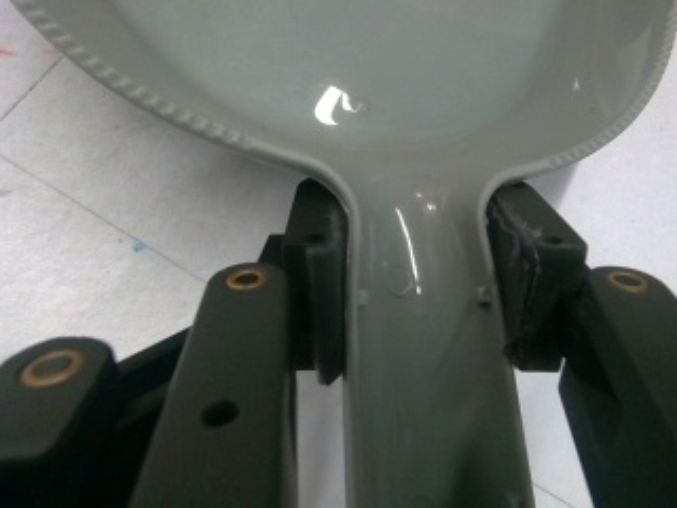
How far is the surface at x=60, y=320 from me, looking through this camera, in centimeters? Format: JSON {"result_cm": 11.3}
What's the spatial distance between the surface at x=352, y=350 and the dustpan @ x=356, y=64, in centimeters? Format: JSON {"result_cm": 8.1}
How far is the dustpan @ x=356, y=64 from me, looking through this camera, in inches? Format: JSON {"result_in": 5.0}
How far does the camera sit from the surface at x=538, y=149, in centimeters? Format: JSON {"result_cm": 10.7}
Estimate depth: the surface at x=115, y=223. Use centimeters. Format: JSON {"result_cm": 11.9}
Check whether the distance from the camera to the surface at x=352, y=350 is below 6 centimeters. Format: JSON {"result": false}
